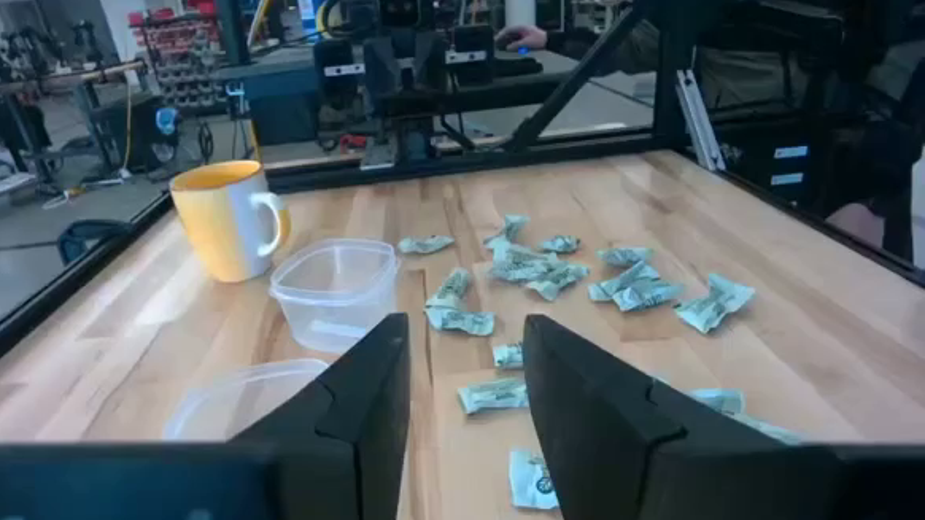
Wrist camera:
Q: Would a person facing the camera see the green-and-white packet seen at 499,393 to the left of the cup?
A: yes
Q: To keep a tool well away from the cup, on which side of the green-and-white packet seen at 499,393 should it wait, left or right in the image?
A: right
